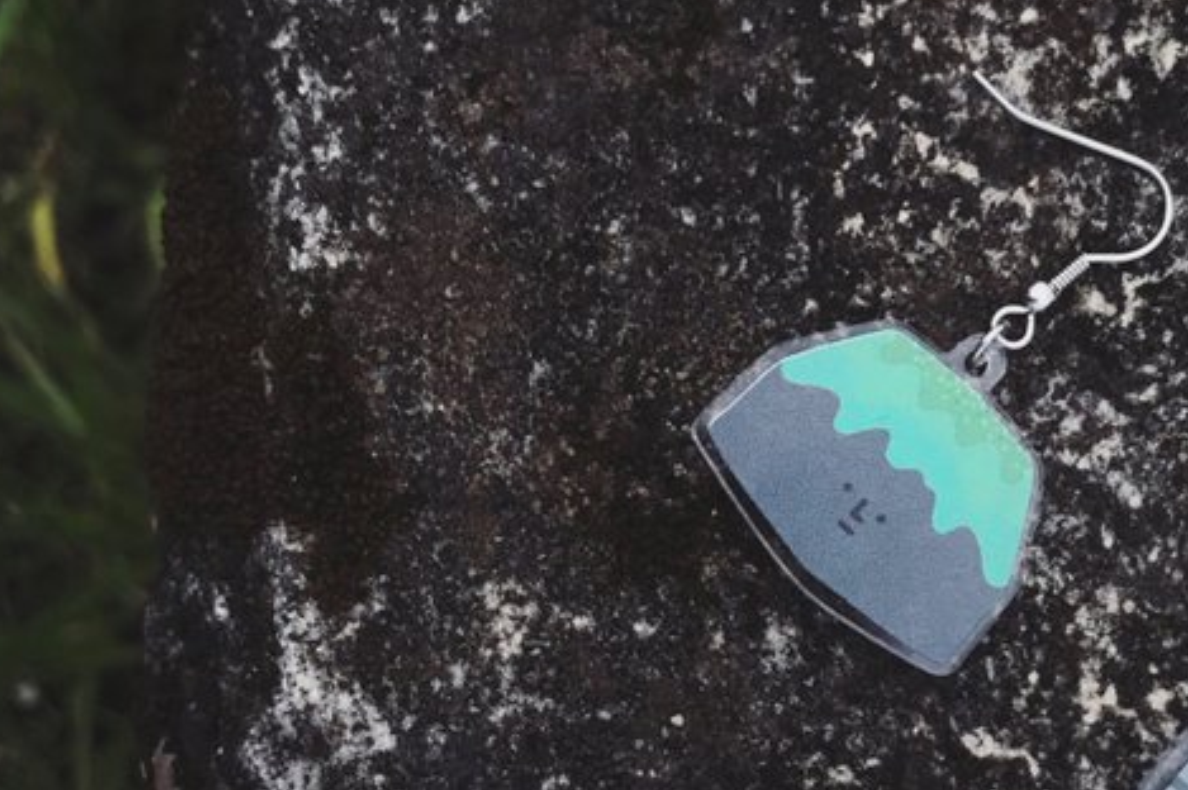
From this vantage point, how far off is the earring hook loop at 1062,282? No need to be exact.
22 centimeters
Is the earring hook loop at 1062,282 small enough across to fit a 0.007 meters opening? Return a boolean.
False
